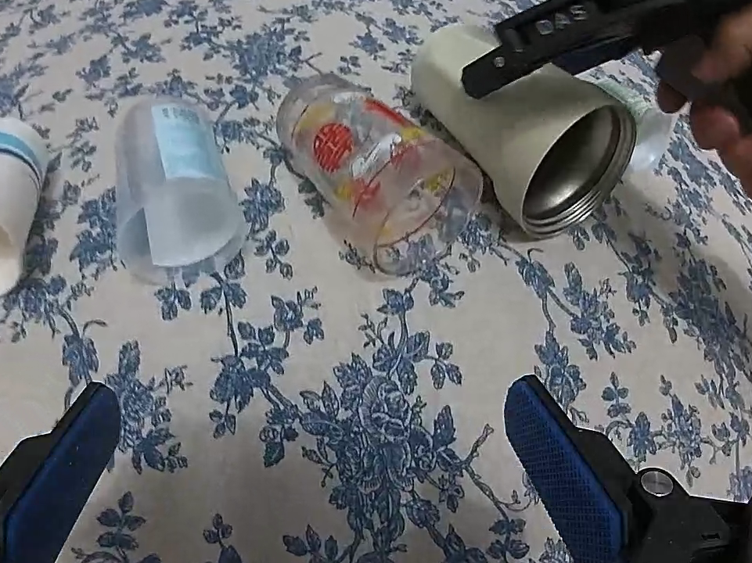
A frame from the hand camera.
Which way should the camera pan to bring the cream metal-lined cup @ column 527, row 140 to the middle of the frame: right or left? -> right
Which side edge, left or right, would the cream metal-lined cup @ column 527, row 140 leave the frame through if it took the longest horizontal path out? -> left
